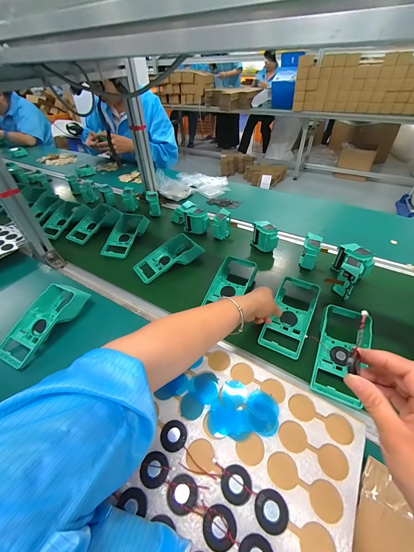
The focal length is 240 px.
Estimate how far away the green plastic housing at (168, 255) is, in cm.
66.4
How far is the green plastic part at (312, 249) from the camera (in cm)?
64.2
